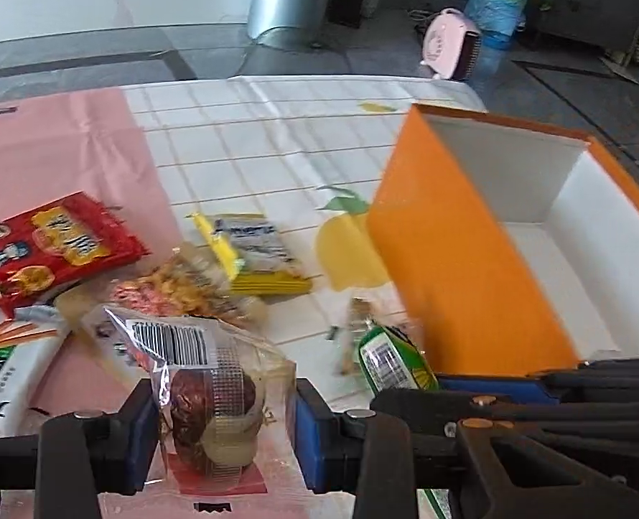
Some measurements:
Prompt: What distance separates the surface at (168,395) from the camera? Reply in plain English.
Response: Roughly 12.5 centimetres.

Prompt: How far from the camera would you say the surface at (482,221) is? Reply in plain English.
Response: The camera is 31.1 centimetres from the surface at (482,221).

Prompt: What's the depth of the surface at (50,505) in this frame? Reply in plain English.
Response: The depth is 6.4 centimetres.

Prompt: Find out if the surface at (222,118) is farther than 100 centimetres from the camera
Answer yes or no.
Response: no

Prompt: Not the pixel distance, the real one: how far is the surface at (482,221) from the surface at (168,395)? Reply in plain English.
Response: Best guess: 23.6 centimetres.

